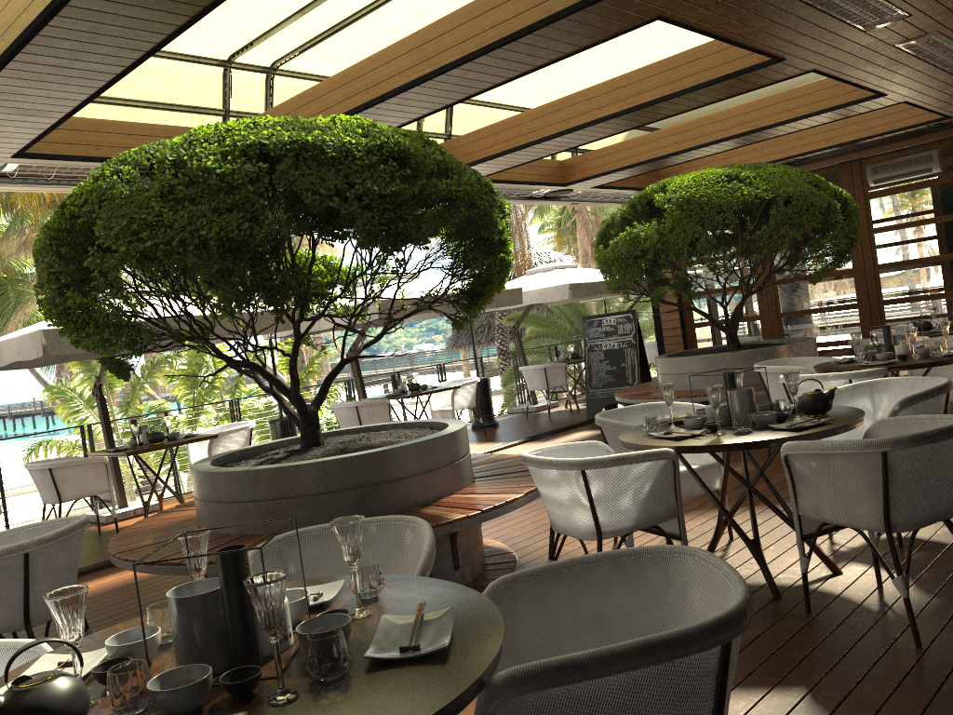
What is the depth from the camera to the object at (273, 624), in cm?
152.8
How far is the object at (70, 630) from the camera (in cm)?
163.4
